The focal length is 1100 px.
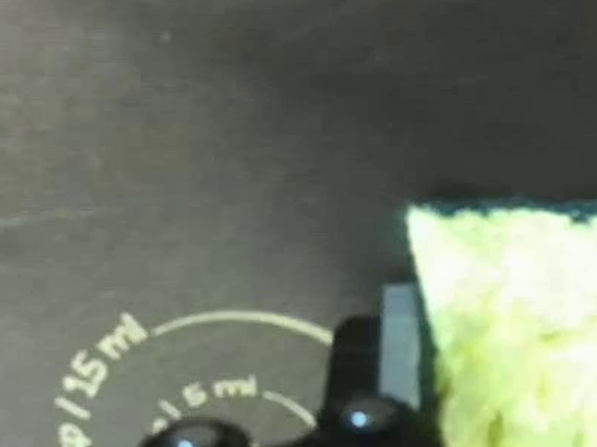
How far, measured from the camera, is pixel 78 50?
150 mm

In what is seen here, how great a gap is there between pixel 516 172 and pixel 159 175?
51 mm

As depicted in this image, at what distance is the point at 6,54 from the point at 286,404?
6.9 centimetres

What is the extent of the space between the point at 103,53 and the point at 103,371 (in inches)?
2.12

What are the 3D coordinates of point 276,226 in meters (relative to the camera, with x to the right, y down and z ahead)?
(-0.003, 0.000, 0.162)

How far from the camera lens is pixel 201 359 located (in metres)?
0.175

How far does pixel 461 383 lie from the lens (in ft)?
0.485

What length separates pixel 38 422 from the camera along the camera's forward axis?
0.182 m

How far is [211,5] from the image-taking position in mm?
146

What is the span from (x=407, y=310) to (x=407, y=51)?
0.116 ft

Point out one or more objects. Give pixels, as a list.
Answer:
- printed measuring rings (208, 390)

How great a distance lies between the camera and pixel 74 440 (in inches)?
7.25

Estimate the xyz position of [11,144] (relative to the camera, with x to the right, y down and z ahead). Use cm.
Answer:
(-4.0, -1.1, 15.8)

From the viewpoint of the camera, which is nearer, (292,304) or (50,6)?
(50,6)

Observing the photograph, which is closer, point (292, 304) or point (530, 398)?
point (530, 398)

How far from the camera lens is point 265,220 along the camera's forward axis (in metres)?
0.162

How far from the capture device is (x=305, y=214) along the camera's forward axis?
16.1 centimetres
